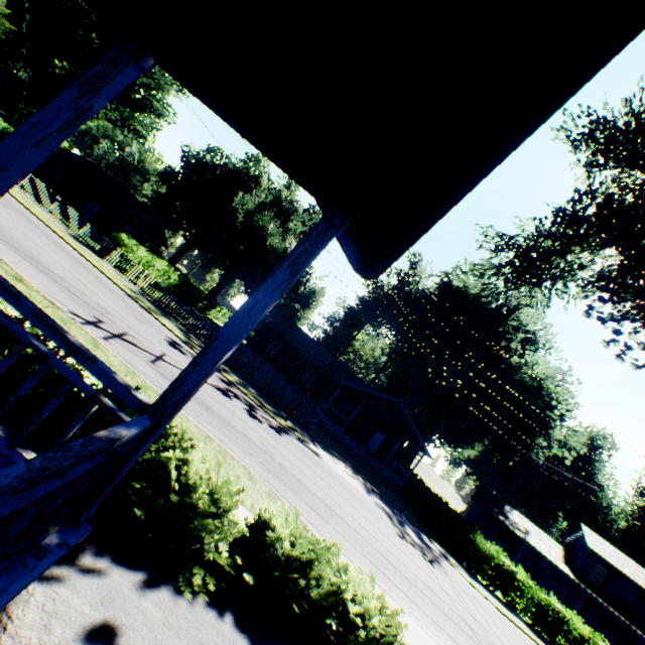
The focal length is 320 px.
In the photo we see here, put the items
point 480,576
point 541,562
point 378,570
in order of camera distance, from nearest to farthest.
point 378,570
point 480,576
point 541,562

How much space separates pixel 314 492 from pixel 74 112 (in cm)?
1209

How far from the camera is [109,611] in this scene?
3.30 meters

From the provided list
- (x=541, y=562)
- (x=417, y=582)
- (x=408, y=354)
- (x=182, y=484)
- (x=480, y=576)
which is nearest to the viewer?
(x=182, y=484)

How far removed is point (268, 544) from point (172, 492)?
1924 millimetres

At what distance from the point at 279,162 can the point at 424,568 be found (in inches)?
662

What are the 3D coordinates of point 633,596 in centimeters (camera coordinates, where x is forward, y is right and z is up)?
(3016, 2907, -2559)

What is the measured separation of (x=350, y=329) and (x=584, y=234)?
5171cm

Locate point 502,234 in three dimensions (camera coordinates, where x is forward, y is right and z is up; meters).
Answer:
(14.41, 8.04, 3.94)

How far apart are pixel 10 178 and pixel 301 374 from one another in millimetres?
32860

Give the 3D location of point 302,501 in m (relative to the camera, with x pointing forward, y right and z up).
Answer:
(10.00, -0.61, -5.55)

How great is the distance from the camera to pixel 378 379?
241 ft

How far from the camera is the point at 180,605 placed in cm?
395

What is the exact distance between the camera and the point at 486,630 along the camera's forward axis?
12570 mm

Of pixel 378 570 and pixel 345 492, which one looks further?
pixel 345 492

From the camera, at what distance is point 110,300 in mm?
13859

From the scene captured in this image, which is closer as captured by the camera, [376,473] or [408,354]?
[376,473]

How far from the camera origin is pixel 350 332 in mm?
64062

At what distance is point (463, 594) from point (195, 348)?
17821mm

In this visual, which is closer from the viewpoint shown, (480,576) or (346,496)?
(346,496)

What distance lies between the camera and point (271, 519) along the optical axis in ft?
18.1

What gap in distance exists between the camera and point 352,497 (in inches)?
601

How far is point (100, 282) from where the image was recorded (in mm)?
15391
